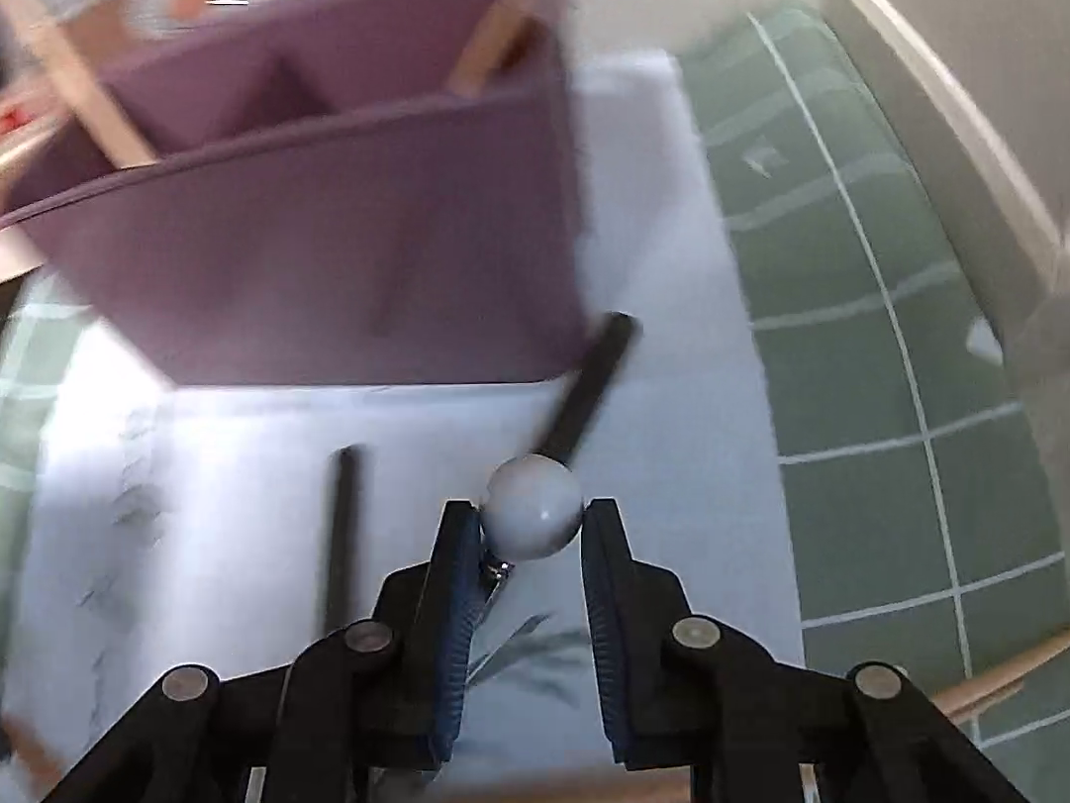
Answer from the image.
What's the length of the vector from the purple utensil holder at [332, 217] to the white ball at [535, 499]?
Roughly 8 cm in a straight line.
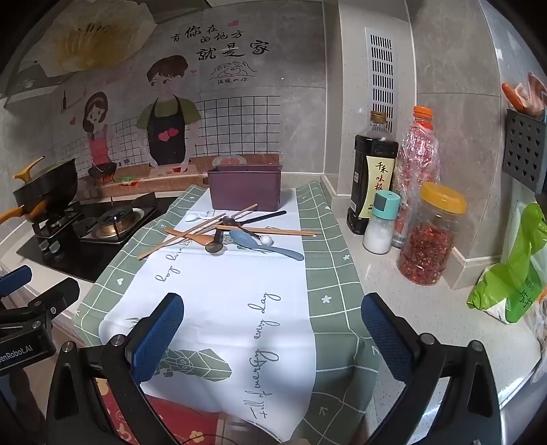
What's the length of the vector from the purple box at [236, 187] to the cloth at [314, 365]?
Roughly 44 cm in a straight line.
